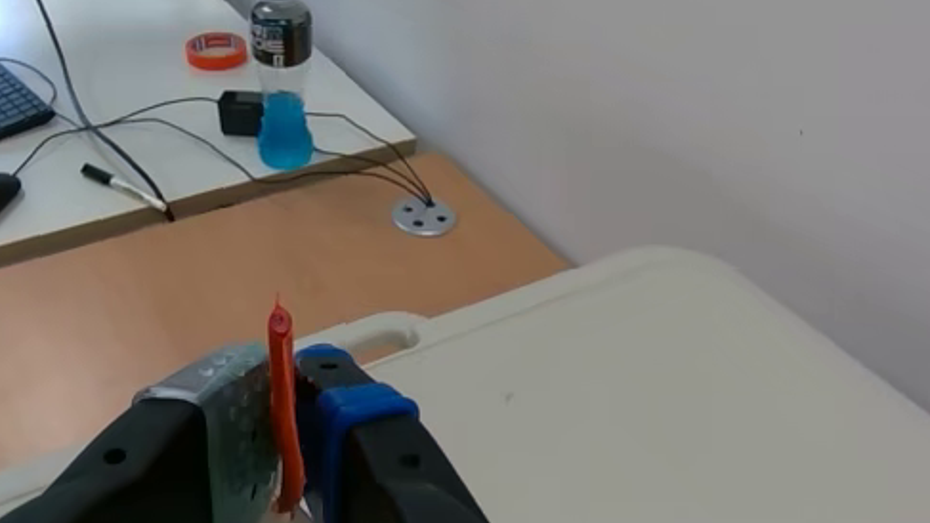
Which way should I slide the crop box to centre the blue liquid, left or right? Left
In a left-to-right scan of the image, is the blue liquid met before or after the midpoint? Before
